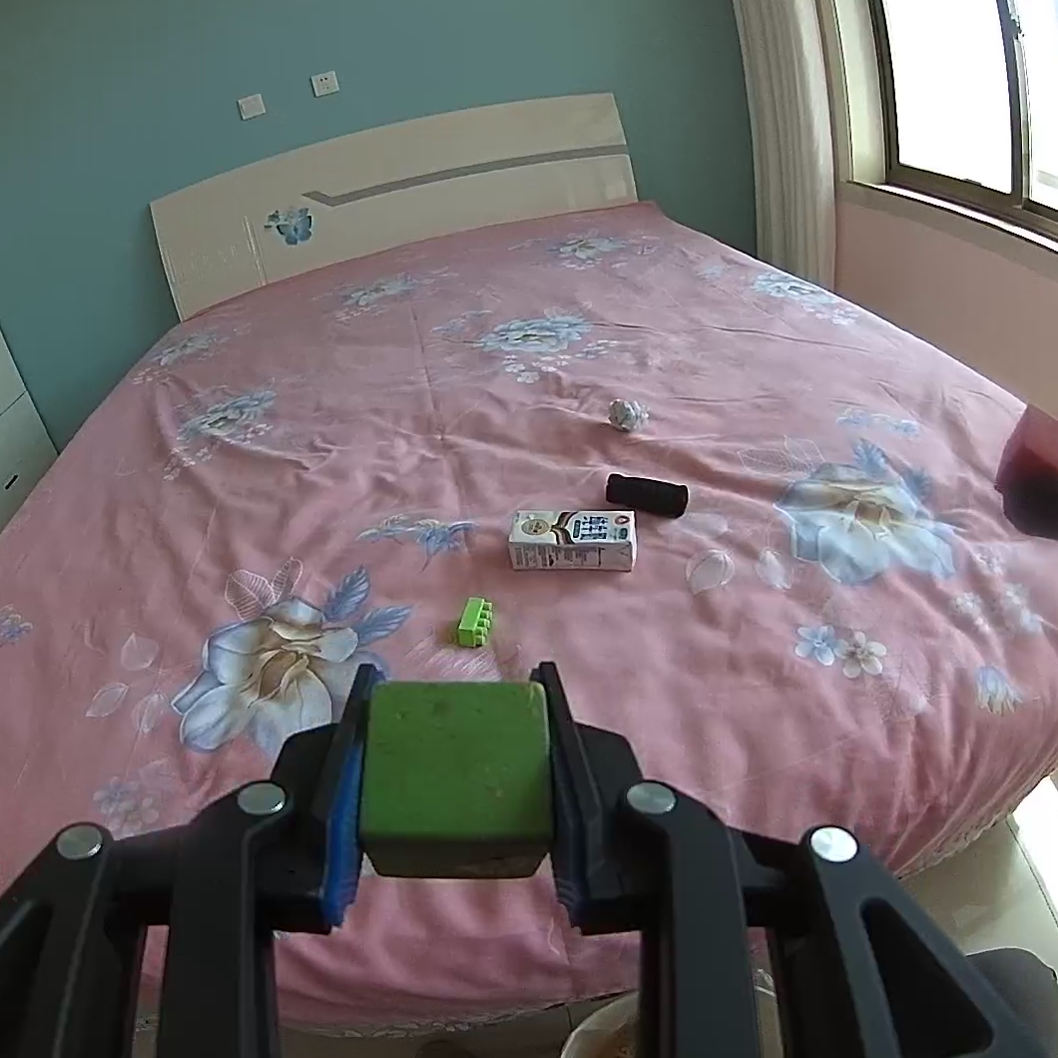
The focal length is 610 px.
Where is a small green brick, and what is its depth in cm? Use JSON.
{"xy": [471, 622], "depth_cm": 53.7}
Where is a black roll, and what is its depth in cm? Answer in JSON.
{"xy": [646, 495], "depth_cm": 62.5}
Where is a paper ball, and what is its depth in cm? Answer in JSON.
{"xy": [623, 412], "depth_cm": 73.8}
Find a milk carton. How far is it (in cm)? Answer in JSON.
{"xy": [573, 540], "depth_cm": 57.6}
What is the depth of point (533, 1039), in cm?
63.2
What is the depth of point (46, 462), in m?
2.321
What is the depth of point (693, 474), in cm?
67.0
